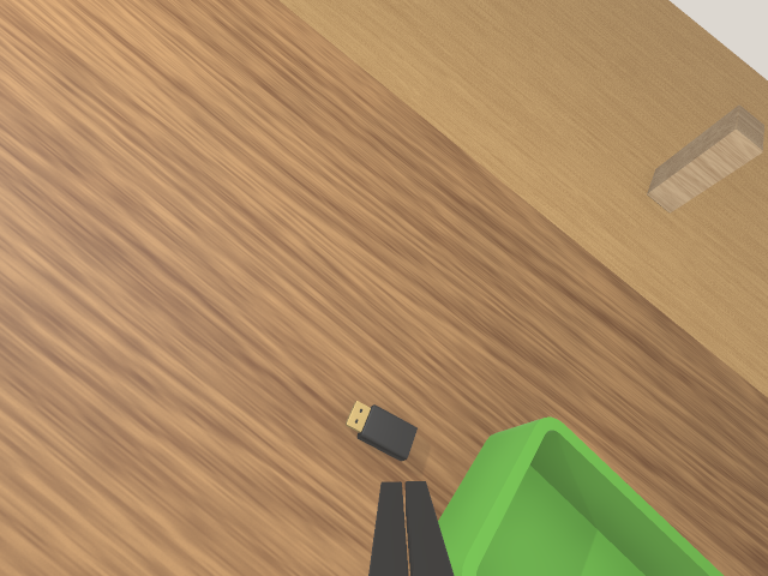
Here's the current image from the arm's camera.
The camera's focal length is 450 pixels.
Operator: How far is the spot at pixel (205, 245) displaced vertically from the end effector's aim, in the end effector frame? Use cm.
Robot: Up by 8.9 cm
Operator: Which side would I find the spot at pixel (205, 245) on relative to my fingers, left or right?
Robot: Left
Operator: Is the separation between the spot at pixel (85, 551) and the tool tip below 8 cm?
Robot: No
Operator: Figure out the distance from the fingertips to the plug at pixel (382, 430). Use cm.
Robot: 10.5 cm
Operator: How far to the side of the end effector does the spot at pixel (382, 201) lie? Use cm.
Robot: Left by 0.9 cm
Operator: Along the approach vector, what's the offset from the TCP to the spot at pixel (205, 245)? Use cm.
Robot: 12.4 cm
